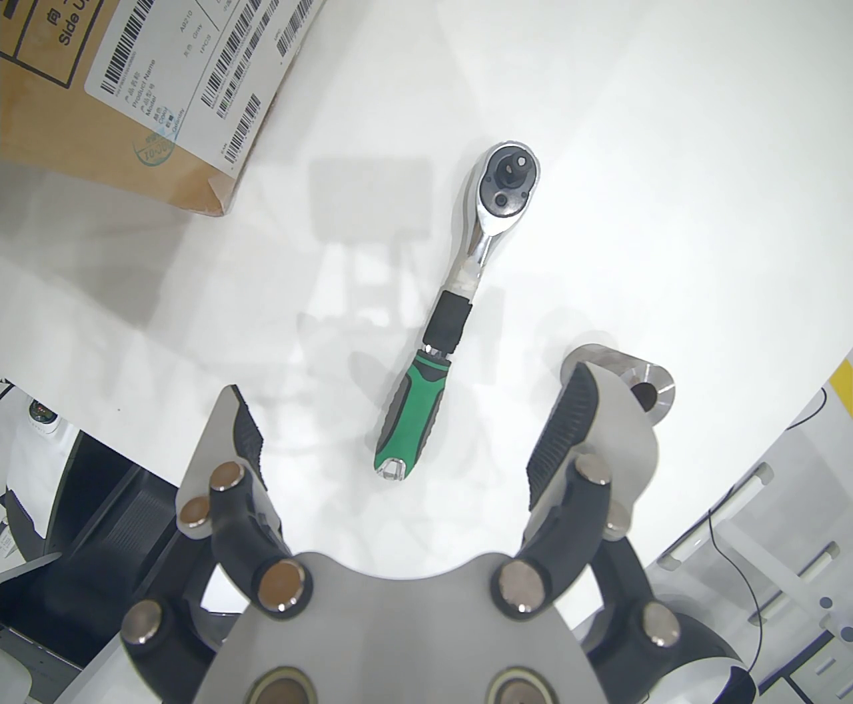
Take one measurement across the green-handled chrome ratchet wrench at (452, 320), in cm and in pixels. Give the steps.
Actual span ~ 20.3 cm
Opposite edges: (393, 479), (520, 142)
Span in pixels = sqrt((520 - 393)**2 + (479 - 142)**2) = 360 px
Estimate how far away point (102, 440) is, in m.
0.214
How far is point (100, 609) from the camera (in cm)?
46.8
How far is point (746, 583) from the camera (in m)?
1.048
